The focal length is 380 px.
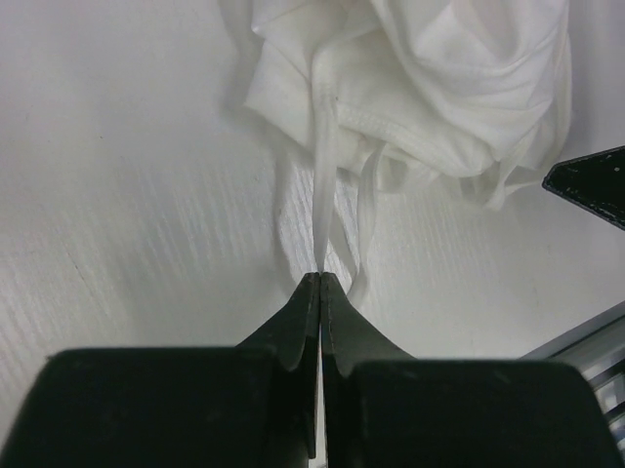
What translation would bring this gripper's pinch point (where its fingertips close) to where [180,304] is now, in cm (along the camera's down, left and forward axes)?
(1.0, 5.7, 0.7)

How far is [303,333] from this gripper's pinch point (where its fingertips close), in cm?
6.2

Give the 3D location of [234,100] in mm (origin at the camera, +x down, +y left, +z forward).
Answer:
(-55, 34, 157)

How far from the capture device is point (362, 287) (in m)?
0.185

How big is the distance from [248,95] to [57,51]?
0.069 meters

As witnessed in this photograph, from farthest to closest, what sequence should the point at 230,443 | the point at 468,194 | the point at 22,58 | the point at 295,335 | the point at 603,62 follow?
the point at 603,62 → the point at 468,194 → the point at 22,58 → the point at 295,335 → the point at 230,443

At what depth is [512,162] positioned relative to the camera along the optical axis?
0.577 feet

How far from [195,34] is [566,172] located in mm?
172

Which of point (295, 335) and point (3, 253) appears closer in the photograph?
point (295, 335)

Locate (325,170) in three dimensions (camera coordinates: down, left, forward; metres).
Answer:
(-0.027, -0.003, 0.162)

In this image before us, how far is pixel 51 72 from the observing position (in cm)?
13.5

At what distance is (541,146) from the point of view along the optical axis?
0.635 feet

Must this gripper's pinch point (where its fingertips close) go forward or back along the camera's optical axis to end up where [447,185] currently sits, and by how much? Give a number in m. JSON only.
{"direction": "forward", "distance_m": 0.044}

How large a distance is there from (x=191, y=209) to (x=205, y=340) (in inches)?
2.21

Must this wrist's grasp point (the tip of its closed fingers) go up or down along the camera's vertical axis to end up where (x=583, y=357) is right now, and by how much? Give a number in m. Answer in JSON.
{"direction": "down", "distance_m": 0.061}

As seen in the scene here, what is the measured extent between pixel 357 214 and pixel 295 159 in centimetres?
3.9

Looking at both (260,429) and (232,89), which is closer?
(260,429)

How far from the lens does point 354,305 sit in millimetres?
184

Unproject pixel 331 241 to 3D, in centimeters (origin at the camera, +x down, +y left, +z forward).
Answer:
(0.3, -0.6, 17.5)

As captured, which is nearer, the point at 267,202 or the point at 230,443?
the point at 230,443

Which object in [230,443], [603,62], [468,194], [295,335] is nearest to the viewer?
[230,443]

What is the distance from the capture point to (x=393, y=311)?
0.631ft

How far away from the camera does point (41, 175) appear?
0.137 metres

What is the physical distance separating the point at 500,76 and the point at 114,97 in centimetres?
13.9

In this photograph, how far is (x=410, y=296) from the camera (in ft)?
0.640

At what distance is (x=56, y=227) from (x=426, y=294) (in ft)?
0.550

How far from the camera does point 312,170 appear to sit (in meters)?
0.165
